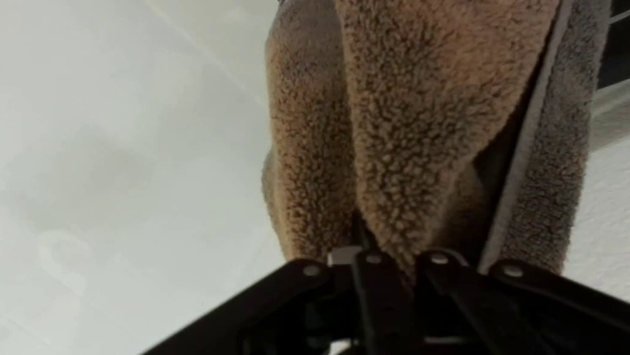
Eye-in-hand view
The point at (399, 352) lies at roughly 0.083 metres from the camera.
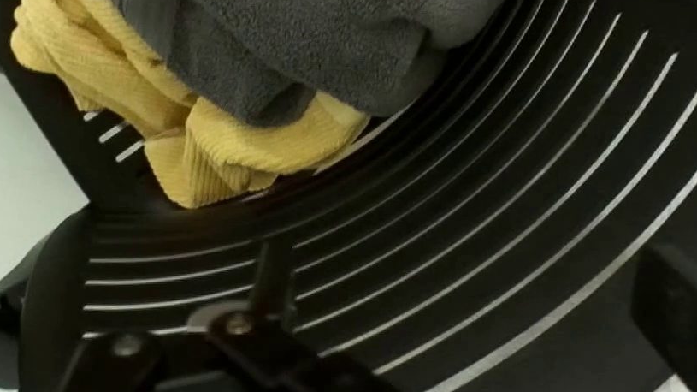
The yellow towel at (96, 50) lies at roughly 0.557 metres from the camera.
